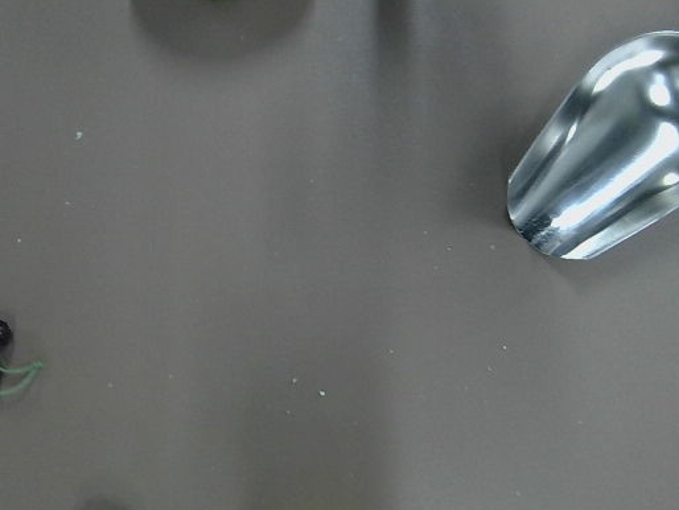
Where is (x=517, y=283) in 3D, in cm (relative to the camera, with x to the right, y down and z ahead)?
(11.2, 1.8, 38.6)

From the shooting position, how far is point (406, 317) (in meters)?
0.390

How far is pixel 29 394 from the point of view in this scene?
1.347 feet

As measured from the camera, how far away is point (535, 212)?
0.378m

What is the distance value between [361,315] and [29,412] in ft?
0.759

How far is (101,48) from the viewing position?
440 millimetres

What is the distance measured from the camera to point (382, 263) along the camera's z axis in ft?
1.300

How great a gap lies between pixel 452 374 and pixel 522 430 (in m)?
0.053

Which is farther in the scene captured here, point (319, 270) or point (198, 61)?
point (198, 61)

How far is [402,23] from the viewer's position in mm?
417

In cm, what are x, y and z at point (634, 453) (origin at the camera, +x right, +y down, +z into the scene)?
(17.6, 11.9, 36.5)

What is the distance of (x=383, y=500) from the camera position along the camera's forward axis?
377 mm

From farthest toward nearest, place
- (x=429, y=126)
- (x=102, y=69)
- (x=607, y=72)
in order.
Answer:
(x=102, y=69) → (x=429, y=126) → (x=607, y=72)

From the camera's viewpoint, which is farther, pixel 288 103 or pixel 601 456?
pixel 288 103

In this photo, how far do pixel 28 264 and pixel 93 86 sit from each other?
134 mm

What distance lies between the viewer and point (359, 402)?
0.386 meters

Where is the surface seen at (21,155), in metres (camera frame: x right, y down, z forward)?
(-0.226, -0.071, 0.435)

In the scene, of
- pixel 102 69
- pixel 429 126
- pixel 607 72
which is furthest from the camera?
pixel 102 69

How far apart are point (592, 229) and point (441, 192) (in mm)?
94

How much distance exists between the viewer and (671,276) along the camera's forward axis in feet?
1.233

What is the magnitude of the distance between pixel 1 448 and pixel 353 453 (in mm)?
235

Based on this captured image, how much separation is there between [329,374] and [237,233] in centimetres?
11.2
